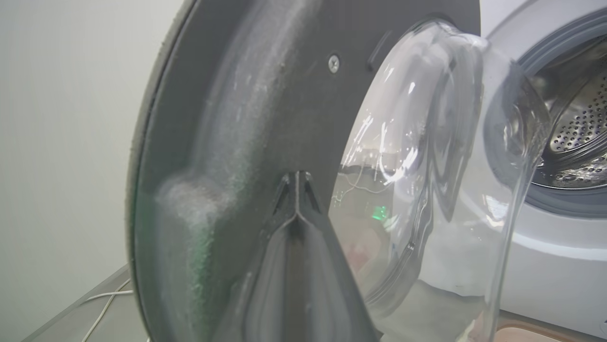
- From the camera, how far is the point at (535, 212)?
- 424 millimetres, roughly.
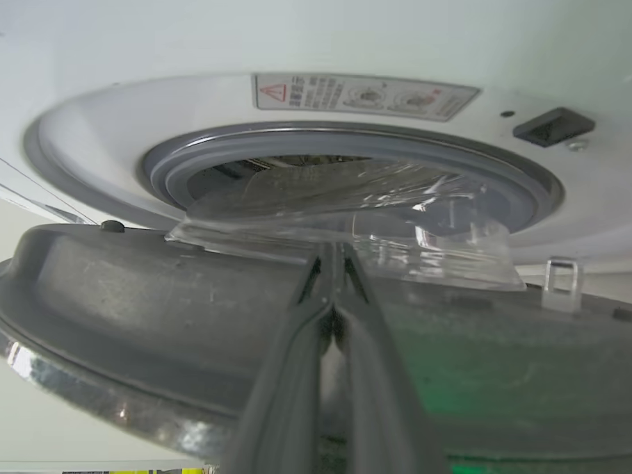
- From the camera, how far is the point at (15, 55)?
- 114 millimetres, roughly.
